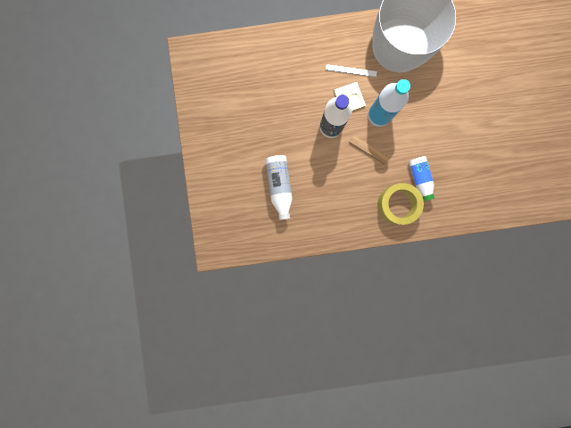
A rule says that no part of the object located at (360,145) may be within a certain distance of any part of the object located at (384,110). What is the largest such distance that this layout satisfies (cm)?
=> around 6 centimeters
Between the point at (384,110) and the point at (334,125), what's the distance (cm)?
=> around 13 centimeters
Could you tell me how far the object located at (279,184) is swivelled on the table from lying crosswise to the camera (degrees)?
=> around 82°
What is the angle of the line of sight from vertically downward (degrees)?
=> around 2°
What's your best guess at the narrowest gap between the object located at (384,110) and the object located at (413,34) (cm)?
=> around 8 centimeters
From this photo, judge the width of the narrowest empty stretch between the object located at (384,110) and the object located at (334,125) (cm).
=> around 7 centimeters
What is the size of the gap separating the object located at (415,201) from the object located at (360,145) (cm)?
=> around 6 centimeters
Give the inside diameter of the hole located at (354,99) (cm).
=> around 3 centimeters
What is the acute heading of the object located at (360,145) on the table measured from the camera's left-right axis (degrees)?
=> around 32°
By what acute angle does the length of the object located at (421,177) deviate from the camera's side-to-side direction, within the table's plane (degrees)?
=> around 75°
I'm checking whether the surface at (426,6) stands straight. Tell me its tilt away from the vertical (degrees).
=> around 7°
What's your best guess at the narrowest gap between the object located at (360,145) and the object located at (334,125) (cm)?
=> around 3 centimeters
